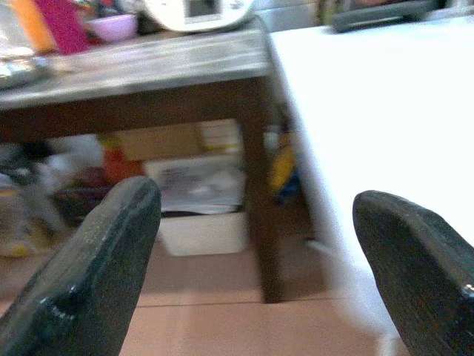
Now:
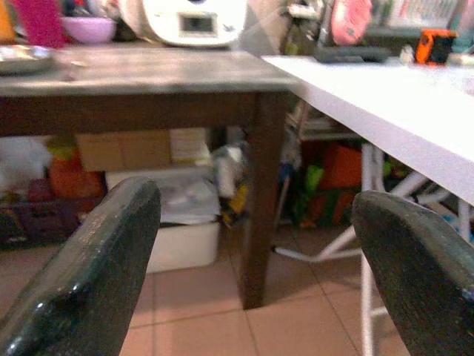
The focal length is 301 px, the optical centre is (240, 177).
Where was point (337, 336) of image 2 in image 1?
[360, 345]
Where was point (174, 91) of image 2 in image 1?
[131, 91]
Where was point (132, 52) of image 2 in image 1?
[141, 46]
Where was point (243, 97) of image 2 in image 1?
[211, 88]
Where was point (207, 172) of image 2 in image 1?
[233, 159]
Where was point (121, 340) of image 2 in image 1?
on the gripper
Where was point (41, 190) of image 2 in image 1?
[95, 177]
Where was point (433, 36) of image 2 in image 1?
out of view
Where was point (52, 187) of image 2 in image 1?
[103, 174]
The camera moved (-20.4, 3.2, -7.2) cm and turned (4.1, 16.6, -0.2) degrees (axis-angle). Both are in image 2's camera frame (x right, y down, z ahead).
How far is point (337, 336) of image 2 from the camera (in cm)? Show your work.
Same point in image 1: (360, 345)
Lens distortion: small
Corrected for the turn = (360, 345) rotated by (-4.1, -16.6, 0.2) degrees = (269, 362)
Parallax in x = 269 - 337 = -68 px
Pixels from centre = 269 - 240 = 29 px
Depth = (focal length * move right - pixels from centre * move ahead) / parallax = (301 * (-20.4) - 29 * (-7.2)) / (-68) = (-6140.4 - (-208.8)) / (-68) = -5931.6 / (-68) = 87.2 cm
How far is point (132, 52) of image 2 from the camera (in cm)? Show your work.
Same point in image 1: (141, 46)
Lens distortion: small
Corrected for the turn = (141, 46) rotated by (-4.1, -16.6, 0.2) degrees = (36, 53)
Parallax in x = 36 - 132 = -96 px
Pixels from centre = 36 - 240 = -204 px
Depth = (focal length * move right - pixels from centre * move ahead) / parallax = (301 * (-20.4) - (-204) * (-7.2)) / (-96) = (-6140.4 - 1468.8) / (-96) = -7609.2 / (-96) = 79.3 cm
